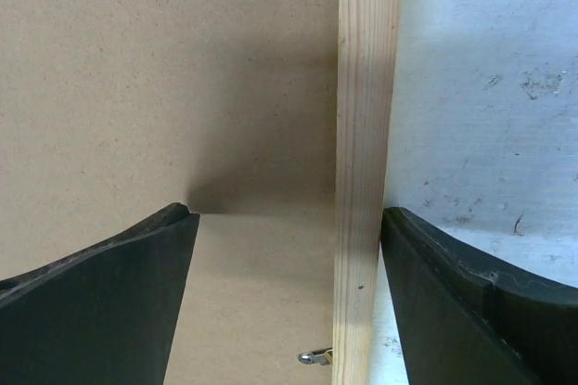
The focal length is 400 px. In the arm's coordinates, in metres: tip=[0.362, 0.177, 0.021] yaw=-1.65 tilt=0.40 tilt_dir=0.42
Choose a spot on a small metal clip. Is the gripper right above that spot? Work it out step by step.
Small metal clip: pixel (319, 356)
Spot straight below the gripper: (286, 206)
Gap right in the image ≈ 0.017 m
Gap up in the image ≈ -0.084 m
Image right, in the arm's axes = (cos(yaw), sin(yaw)) = (cos(-1.65), sin(-1.65)) = (-0.079, -0.997)
Image up, in the arm's axes = (-sin(yaw), cos(yaw)) = (0.997, -0.079)
Move = gap right × image right + gap up × image up = 0.017 × (-0.079, -0.997) + (-0.084) × (0.997, -0.079) = (-0.085, -0.010) m
Goal = tip + move = (0.362, 0.177) + (-0.085, -0.010) = (0.277, 0.167) m
Length of the move = √((-0.085)² + (-0.010)²) = 0.086 m
Lined up (within 0.02 m)? 0.086 ≥ 0.02, so no
